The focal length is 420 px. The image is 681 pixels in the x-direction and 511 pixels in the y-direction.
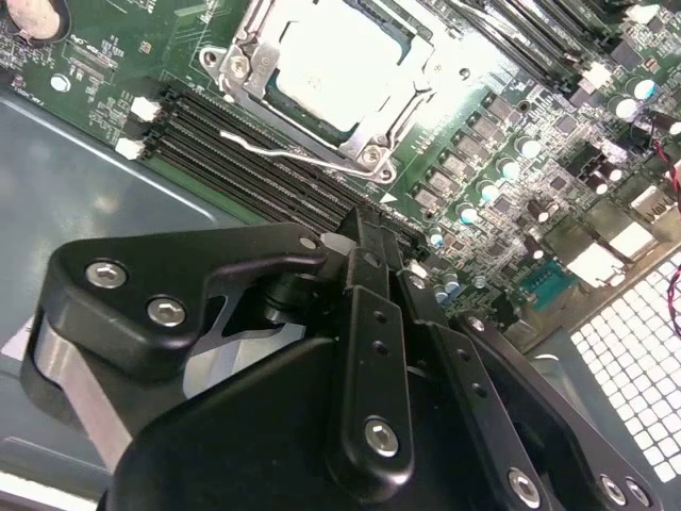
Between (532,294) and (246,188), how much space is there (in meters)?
0.167

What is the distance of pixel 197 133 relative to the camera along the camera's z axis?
19.4 cm

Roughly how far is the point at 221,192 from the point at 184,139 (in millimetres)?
30

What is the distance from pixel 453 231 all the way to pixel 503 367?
126mm

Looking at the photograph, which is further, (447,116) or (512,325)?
(512,325)

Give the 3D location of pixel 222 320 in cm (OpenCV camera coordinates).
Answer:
(-2.6, 1.5, 9.5)

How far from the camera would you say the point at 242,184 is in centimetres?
20.9

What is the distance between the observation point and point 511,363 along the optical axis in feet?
0.344

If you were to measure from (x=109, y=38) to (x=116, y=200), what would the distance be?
0.237 ft

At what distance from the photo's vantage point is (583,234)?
0.654ft

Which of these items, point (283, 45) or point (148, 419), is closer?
point (148, 419)

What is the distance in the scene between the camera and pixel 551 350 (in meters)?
0.214

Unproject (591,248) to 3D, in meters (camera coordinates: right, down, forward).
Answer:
(0.116, -0.002, 0.192)

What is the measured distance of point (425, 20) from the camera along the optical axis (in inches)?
6.68

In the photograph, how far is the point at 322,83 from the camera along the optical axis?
0.580 feet

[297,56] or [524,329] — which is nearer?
[297,56]

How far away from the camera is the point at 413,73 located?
17.5 cm
